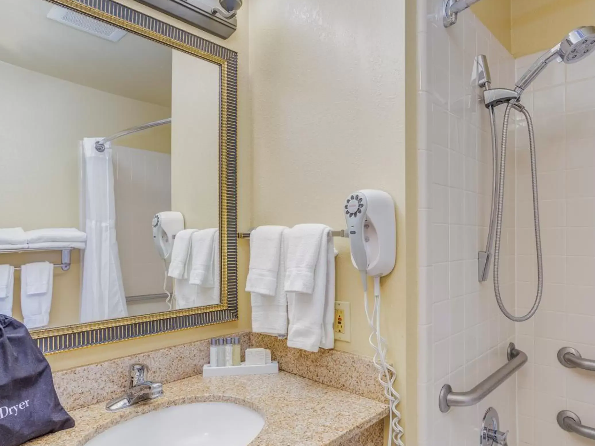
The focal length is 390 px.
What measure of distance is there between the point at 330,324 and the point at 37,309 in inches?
31.9

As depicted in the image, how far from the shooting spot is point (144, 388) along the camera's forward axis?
3.69 feet

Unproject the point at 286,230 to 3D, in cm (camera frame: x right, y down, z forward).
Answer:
(-4, 2, 129)

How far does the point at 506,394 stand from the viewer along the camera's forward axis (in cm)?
160

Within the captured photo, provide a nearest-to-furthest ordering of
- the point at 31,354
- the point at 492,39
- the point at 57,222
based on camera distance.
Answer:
the point at 31,354 → the point at 57,222 → the point at 492,39

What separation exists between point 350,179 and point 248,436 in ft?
2.59

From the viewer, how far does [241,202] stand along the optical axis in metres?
1.52

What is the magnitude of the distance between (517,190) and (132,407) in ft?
5.47

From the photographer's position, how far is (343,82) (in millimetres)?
1250

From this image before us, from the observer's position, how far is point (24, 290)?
103cm

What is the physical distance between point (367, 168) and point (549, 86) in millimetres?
1033

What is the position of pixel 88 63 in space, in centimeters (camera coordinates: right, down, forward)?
(-61, -46, 117)

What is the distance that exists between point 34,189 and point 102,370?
530 mm

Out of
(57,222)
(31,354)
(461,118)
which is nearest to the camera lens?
(31,354)

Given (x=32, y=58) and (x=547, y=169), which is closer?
(x=32, y=58)

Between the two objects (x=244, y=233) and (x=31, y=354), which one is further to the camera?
(x=244, y=233)

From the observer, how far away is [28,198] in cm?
104

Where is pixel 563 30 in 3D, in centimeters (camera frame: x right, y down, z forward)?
(108, -78, 159)

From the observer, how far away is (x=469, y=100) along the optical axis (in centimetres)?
136

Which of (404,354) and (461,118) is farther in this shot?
(461,118)

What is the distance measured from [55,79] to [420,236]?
1104mm

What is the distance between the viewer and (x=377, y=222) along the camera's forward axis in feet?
3.45

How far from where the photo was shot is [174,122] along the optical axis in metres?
1.35
